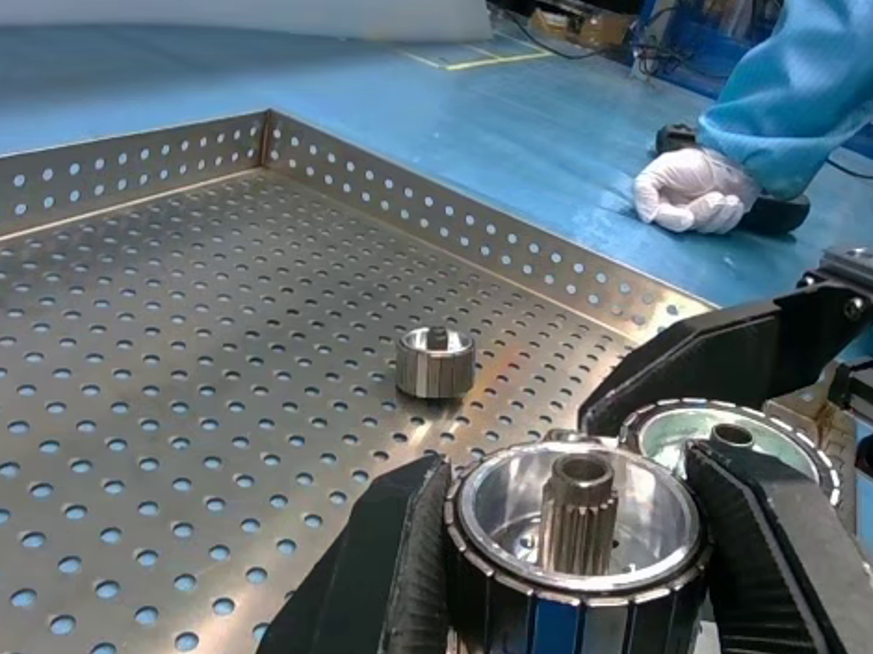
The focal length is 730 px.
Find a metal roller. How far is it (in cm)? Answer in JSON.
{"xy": [578, 543], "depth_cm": 8.7}
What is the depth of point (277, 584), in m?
0.24
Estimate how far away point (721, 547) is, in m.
0.08
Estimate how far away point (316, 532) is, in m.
0.26
